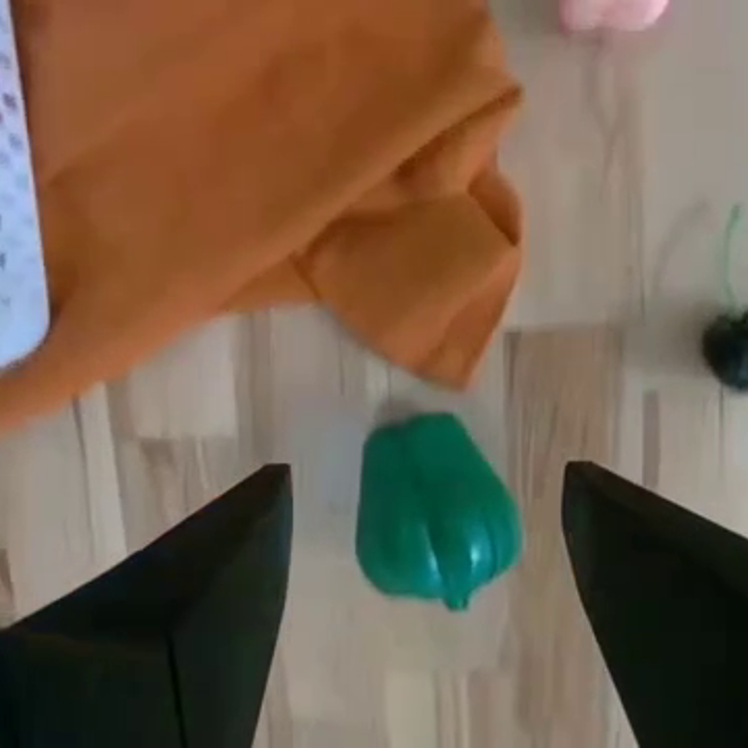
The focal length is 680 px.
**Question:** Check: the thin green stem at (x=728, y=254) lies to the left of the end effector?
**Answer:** No.

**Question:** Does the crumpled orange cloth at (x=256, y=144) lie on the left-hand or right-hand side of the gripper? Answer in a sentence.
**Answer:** Relative to the gripper, the crumpled orange cloth at (x=256, y=144) is on the left.

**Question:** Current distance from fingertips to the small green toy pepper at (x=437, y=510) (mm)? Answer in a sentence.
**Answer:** Distance from the claw tips to the small green toy pepper at (x=437, y=510) is estimated at 79 millimeters.

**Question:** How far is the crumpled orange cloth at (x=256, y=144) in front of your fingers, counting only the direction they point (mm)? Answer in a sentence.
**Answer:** The gripper's remaining advance to be level with the crumpled orange cloth at (x=256, y=144) is 112 millimeters.

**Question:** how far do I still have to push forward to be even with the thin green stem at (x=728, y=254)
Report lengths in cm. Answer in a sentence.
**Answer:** Along where the gripper points, the separation between its tips and the thin green stem at (x=728, y=254) is 11.1 centimeters.

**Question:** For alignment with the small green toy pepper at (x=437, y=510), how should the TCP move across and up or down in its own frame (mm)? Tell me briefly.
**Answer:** Move 7 millimeters right and 44 millimeters down.

